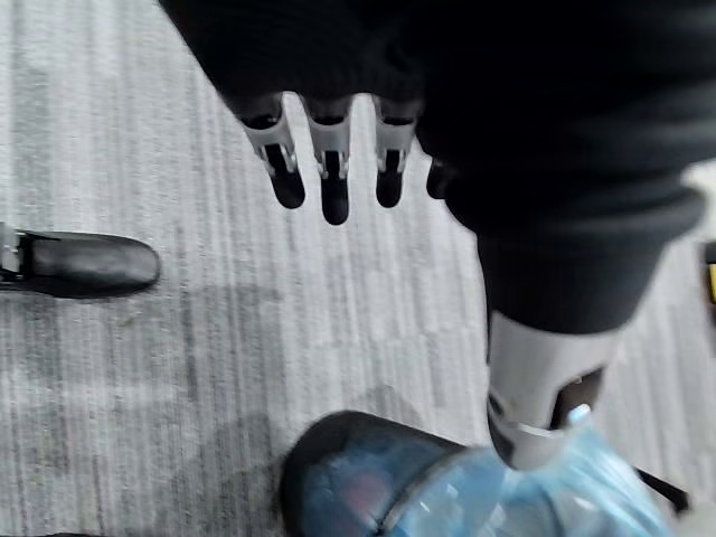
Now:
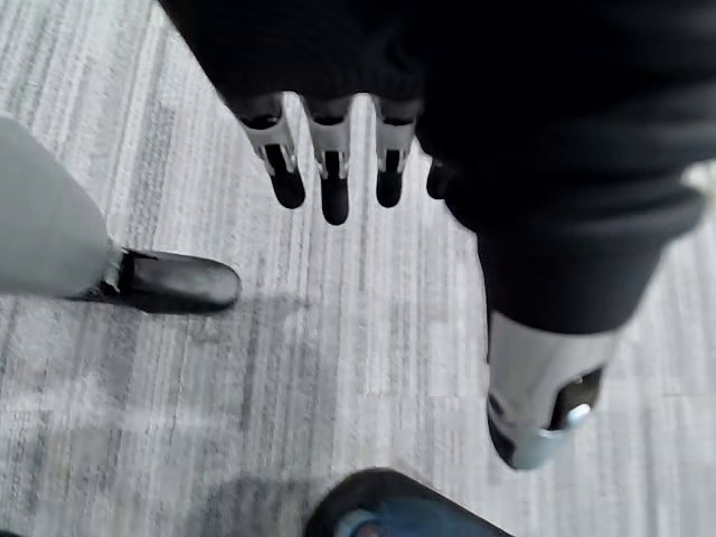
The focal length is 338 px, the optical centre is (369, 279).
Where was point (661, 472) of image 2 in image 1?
hidden
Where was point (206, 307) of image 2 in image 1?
[126, 285]
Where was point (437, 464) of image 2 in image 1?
[387, 399]
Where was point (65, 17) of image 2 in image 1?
out of view
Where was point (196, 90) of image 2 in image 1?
[67, 46]
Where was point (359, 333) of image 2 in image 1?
[297, 290]
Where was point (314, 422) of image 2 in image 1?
[264, 379]
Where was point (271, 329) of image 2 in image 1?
[203, 299]
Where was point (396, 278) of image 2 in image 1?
[327, 231]
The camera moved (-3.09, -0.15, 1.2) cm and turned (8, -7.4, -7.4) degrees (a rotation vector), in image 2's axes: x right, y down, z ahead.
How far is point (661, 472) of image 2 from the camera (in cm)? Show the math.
Match in image 1: hidden, so can't triangulate
Depth by eye: about 62.6 cm
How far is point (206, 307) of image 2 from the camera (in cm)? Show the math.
Match in image 1: (126, 285)
Lens distortion: small
With the camera's turn undone = (126, 285) rotated by (-8, 7.4, 7.4) degrees = (184, 304)
Parallax in x = 184 - 206 = -22 px
Pixels from centre = 184 - 369 = -185 px
Depth = (focal length * move right - pixels from centre * move ahead) / parallax = (338 * (-3.09) - (-185) * 1.2) / (-22) = (-1044.42 - (-222)) / (-22) = -822.42 / (-22) = 37.4 cm
